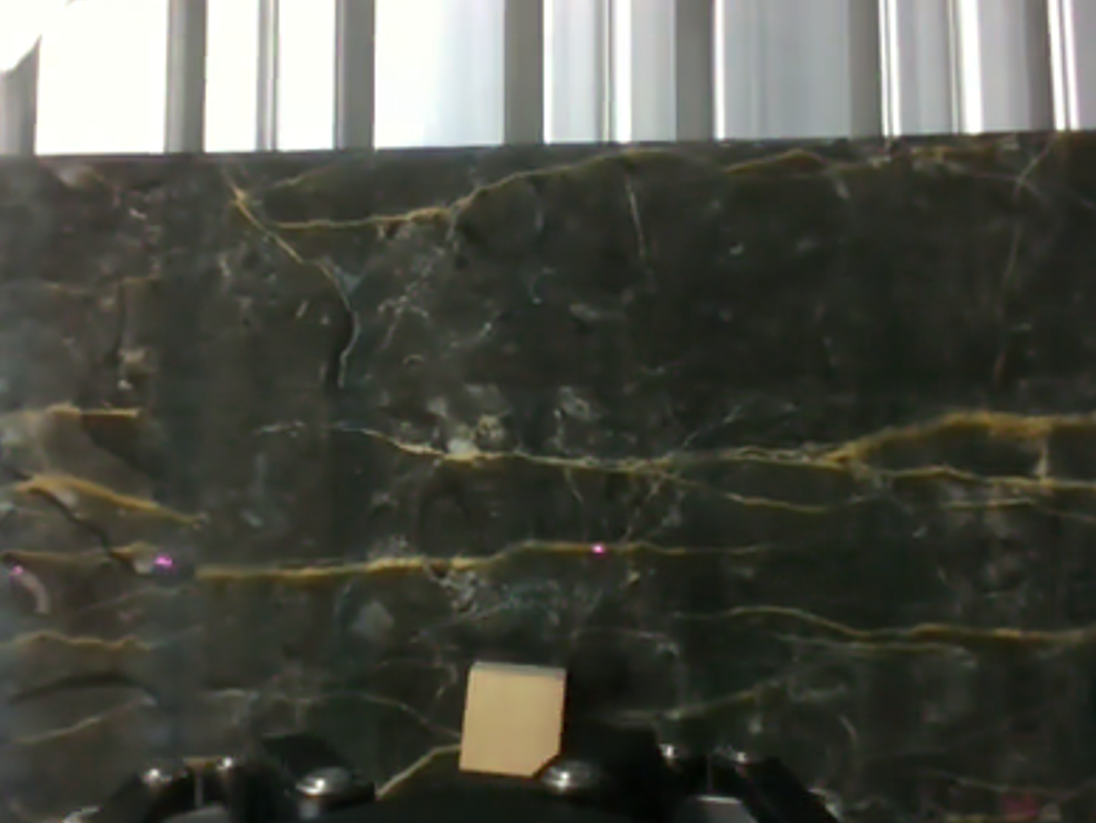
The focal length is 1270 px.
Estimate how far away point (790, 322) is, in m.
0.284
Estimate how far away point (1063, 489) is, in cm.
27.7
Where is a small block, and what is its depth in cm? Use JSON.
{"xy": [511, 691], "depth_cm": 26.8}
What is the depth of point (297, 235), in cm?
29.1
